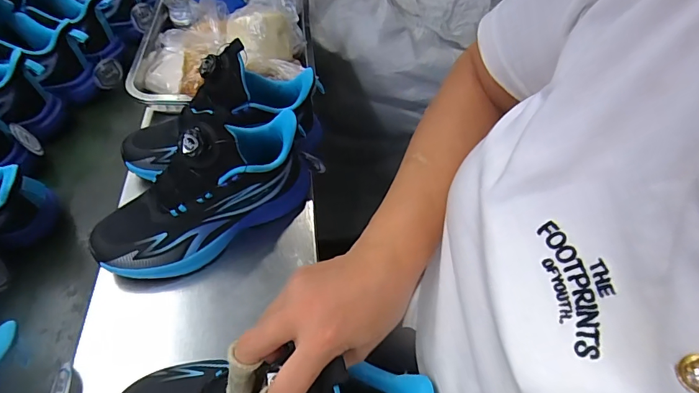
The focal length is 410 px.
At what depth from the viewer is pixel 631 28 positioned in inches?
6.84

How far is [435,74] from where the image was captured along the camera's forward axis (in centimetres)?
98.1

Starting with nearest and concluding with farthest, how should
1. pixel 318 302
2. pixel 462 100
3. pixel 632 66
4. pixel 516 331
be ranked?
pixel 632 66 < pixel 516 331 < pixel 318 302 < pixel 462 100

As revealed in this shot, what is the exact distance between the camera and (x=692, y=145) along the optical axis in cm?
14.8

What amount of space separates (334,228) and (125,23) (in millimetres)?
714

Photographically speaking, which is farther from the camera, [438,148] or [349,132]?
[349,132]

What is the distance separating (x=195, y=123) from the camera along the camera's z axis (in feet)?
1.276

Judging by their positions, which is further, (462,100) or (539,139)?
(462,100)

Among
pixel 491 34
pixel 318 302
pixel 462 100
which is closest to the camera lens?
pixel 318 302

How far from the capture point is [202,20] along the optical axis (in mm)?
604

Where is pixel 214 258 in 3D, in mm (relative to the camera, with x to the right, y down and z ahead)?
(-152, 69, 453)

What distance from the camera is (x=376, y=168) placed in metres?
1.146

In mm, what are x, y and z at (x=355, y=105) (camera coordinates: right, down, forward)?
(13, -226, 1018)

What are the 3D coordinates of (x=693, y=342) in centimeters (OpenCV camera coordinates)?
(10.5, 4.5, 13.2)

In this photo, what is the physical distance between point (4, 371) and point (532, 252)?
1.298ft

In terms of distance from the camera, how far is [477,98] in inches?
13.04

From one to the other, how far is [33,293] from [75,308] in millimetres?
58

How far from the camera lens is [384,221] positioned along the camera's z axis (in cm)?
31.1

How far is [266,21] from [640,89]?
1.652 feet

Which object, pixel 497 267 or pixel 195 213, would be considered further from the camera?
pixel 195 213

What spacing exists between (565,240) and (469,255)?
2.35 inches

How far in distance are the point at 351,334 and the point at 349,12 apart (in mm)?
865

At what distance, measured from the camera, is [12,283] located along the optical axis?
1.395 ft
